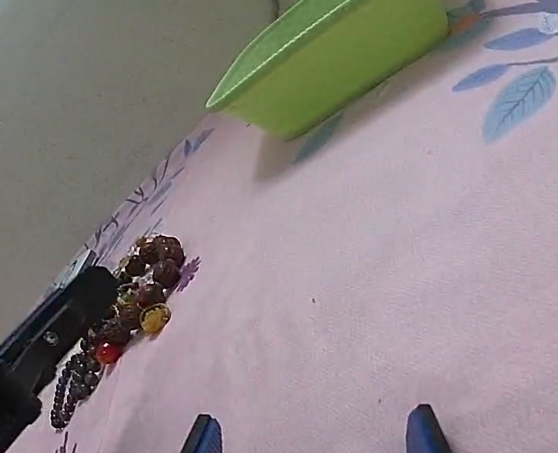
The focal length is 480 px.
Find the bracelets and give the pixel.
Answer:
[128,310]

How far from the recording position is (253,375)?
0.588ft

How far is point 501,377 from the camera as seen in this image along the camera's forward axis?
0.351 feet

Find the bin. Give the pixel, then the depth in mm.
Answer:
[340, 47], 254 mm

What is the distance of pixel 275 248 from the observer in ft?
0.757

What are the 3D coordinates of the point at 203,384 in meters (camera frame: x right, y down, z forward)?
(-0.034, 0.068, 0.199)

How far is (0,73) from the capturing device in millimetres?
508

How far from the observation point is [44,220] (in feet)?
2.072

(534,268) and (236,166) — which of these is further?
(236,166)

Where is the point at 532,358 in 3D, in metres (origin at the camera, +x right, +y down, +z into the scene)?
(0.063, 0.031, 0.104)

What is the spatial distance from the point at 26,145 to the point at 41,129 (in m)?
0.035

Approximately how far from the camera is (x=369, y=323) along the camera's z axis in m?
0.153

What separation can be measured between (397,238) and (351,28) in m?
0.136

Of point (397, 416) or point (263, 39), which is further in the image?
point (263, 39)

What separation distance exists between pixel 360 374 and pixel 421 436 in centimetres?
4.5

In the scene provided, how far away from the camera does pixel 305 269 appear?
200 mm

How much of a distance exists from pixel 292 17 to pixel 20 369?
368mm

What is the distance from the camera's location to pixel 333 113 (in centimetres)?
29.4

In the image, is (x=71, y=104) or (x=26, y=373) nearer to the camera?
(x=26, y=373)
